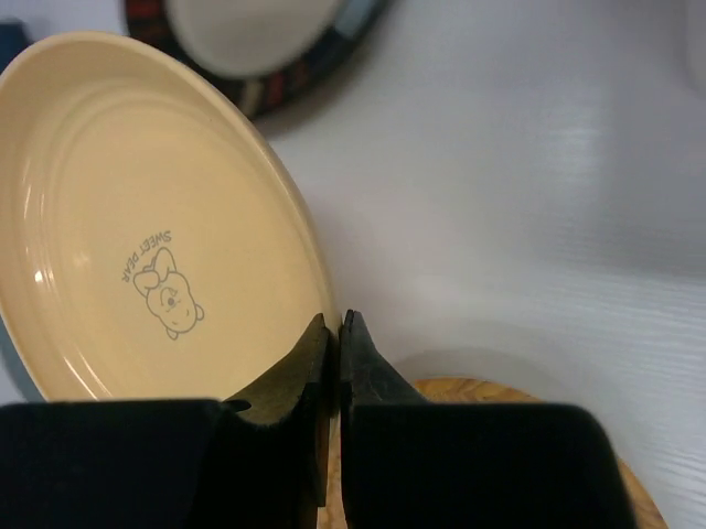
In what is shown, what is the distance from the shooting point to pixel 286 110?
284 mm

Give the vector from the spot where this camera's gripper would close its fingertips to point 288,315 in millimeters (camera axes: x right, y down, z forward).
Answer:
(-19, -2, 7)

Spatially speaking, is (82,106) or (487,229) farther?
(487,229)

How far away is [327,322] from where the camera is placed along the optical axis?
0.131 m

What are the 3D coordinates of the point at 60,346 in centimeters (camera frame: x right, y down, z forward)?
(-14.3, 3.8, 20.9)

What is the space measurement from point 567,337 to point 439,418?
20.8 cm

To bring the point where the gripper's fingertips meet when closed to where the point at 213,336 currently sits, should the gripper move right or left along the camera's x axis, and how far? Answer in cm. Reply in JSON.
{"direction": "left", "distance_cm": 5.1}

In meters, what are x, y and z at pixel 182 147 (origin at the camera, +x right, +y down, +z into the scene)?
(-0.062, -0.044, 0.157)

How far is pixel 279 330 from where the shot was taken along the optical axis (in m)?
0.159

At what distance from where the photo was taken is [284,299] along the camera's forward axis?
0.155m

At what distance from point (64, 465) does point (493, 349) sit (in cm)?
22.2

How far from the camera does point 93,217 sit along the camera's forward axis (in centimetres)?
18.7

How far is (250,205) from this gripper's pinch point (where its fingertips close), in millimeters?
51

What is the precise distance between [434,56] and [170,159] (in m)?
0.157

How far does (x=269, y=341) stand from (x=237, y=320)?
0.016 meters

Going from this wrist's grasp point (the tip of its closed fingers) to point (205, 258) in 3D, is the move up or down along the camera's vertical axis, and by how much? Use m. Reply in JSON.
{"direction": "up", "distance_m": 0.023}

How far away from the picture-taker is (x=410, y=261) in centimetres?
25.0

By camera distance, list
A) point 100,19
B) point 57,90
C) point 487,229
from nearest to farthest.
point 57,90 < point 487,229 < point 100,19

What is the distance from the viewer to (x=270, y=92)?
0.269 metres

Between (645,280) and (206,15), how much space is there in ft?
1.033

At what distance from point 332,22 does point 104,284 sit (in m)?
0.189

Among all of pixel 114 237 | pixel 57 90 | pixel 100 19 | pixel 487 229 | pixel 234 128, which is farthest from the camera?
pixel 100 19

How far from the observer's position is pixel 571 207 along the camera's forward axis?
212mm

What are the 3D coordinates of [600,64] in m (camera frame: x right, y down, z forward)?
(0.116, -0.097, 0.204)

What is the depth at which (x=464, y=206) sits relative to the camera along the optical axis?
0.235m

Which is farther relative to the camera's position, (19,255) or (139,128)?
(19,255)

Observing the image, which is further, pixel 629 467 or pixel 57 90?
pixel 629 467
